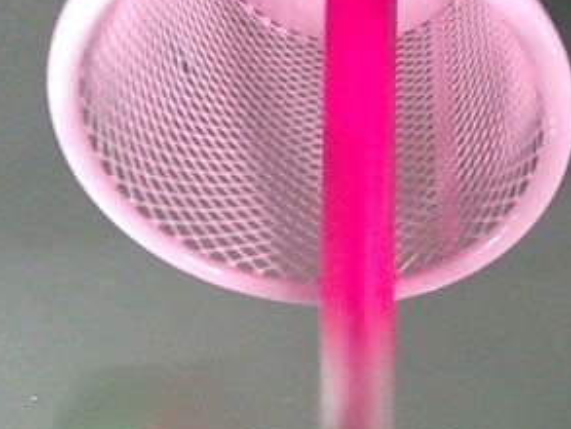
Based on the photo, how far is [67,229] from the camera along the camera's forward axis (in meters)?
0.302

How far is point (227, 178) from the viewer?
172 millimetres

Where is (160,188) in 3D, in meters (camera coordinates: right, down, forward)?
(-0.024, -0.005, 0.158)

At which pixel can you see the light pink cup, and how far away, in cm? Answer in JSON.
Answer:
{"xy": [123, 127], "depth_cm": 15.3}

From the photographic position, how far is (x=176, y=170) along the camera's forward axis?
163mm

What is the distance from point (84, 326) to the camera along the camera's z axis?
34.7cm

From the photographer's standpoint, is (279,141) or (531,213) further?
(279,141)

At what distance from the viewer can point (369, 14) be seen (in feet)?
0.393

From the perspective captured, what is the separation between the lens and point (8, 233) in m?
0.307

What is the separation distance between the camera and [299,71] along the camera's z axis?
0.206m

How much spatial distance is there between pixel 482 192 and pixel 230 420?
278 millimetres

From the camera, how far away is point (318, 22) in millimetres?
214

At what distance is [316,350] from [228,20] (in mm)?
188

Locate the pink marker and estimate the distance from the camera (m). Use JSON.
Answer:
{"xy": [357, 145], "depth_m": 0.124}

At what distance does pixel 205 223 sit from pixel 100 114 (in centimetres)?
3.1

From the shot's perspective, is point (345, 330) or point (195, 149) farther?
point (195, 149)

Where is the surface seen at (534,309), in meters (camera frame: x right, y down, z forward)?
(0.105, 0.040, 0.307)

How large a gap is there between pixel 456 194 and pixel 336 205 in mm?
41

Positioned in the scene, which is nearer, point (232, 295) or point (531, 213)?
point (531, 213)
